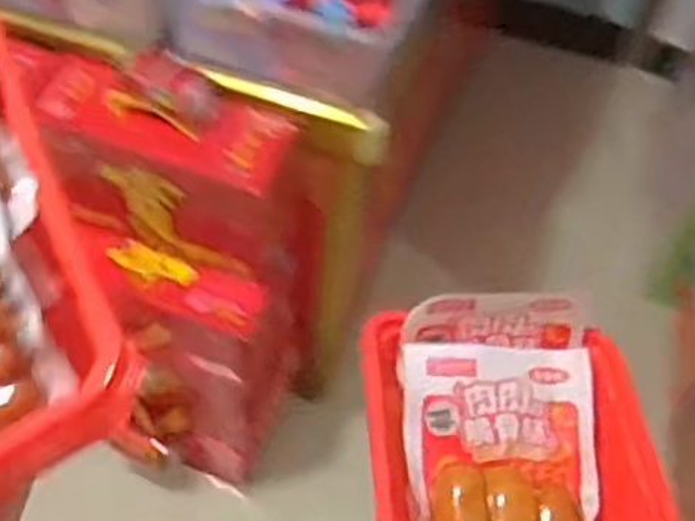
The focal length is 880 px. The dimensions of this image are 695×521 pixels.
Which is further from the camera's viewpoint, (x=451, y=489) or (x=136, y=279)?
(x=136, y=279)

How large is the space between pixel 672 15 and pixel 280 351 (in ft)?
4.575

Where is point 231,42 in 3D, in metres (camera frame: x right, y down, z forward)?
(-0.150, -0.278, 1.116)

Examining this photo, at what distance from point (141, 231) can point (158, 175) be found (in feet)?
0.421

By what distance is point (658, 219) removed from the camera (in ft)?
5.866

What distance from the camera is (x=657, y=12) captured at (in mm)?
2203

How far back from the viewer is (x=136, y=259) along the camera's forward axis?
1.211m

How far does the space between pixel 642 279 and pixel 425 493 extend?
141.3cm

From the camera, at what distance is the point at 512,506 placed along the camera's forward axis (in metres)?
0.527

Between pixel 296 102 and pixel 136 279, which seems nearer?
pixel 296 102

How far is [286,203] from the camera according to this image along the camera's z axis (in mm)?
1153

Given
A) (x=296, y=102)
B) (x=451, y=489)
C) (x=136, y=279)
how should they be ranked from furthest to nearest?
(x=136, y=279)
(x=296, y=102)
(x=451, y=489)

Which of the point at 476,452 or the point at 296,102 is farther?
the point at 296,102

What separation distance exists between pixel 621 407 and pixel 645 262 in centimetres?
135.4

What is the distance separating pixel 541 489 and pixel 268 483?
0.987 meters

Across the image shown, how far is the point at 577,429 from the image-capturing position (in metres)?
0.553

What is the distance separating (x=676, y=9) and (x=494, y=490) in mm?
1913

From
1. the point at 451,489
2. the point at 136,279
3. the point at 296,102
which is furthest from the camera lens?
the point at 136,279

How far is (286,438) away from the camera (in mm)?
1441

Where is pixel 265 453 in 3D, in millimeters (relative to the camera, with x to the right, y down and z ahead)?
(-136, 314, 1437)

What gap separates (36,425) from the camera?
32.4 cm

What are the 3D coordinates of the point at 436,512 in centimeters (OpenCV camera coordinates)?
(5.1, 14.7, 52.5)

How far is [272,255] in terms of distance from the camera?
118.6 centimetres
